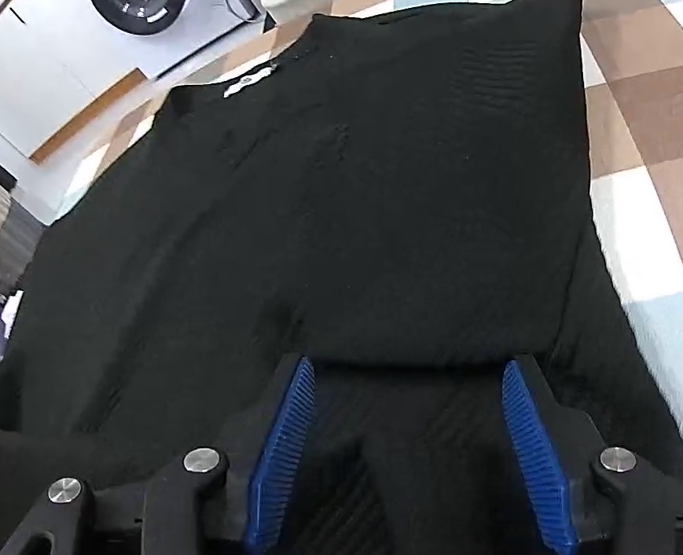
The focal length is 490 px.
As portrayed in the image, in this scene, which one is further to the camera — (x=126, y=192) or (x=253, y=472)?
(x=126, y=192)

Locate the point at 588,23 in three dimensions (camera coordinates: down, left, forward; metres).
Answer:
(-0.171, -0.162, 0.260)

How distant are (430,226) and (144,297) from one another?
21.4 centimetres

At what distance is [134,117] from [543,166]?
0.551 metres

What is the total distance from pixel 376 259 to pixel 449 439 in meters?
0.100

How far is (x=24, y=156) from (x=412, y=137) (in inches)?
135.78

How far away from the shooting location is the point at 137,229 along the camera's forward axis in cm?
38.5

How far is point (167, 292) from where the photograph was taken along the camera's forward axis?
0.319 m

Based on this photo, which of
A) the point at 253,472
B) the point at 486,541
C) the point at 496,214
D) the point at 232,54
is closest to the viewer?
the point at 253,472

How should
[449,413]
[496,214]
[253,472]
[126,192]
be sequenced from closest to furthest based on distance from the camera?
1. [253,472]
2. [449,413]
3. [496,214]
4. [126,192]

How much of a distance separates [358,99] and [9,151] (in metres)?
3.396

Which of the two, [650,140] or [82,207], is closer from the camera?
[650,140]

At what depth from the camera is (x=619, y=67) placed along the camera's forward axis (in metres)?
0.230

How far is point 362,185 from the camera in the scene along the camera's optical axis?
0.885ft

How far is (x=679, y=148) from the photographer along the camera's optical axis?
7.42 inches

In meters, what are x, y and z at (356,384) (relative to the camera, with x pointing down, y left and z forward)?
(0.046, -0.006, 0.206)

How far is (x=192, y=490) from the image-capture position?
7.4 centimetres

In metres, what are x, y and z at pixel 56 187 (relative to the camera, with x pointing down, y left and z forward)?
(-0.476, 1.633, 2.358)

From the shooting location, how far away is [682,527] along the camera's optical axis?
0.058 m

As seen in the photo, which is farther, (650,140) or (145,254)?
(145,254)

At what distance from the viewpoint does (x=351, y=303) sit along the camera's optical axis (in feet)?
0.759

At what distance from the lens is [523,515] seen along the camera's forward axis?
143 mm

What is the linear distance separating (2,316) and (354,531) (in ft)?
5.927
